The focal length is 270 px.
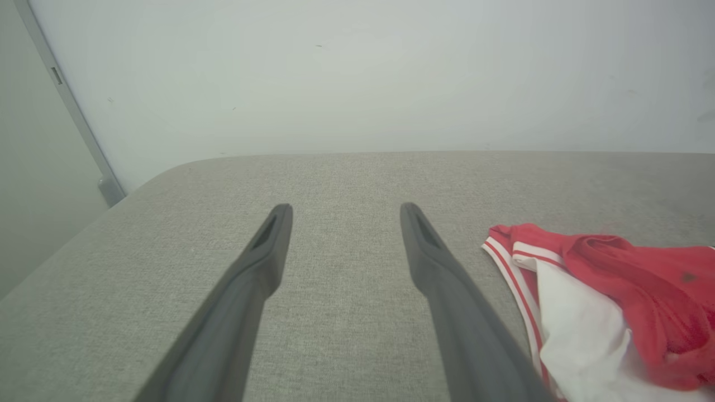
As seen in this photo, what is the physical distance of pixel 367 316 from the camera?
20.8 centimetres

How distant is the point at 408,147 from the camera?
2.127 ft

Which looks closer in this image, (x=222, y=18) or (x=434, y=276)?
(x=434, y=276)

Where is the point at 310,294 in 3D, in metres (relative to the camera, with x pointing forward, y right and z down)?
(0.226, -0.038, 0.086)

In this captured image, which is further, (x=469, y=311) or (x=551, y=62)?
(x=551, y=62)

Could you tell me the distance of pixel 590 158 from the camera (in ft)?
1.367

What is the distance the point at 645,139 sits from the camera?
59.8cm

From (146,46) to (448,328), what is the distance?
0.773m

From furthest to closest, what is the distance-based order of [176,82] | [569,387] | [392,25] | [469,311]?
[176,82], [392,25], [569,387], [469,311]

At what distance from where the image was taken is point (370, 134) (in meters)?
0.636

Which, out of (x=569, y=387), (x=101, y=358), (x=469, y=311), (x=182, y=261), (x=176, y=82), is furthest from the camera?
(x=176, y=82)

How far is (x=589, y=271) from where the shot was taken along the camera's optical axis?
7.64 inches

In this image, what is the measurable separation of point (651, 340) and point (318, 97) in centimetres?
60.0

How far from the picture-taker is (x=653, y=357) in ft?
0.468

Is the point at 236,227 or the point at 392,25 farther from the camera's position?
the point at 392,25

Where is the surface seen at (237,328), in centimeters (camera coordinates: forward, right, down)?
(6.3, -2.8, 3.2)

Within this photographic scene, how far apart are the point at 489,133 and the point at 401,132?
0.199 m

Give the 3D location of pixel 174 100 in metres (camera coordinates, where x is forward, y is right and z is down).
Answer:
(0.627, -0.428, -0.213)

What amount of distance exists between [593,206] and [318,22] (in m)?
0.539

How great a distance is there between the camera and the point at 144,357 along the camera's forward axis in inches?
7.48

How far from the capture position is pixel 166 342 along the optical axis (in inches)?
7.80

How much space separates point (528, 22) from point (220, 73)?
633 mm

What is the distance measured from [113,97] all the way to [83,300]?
2.016ft
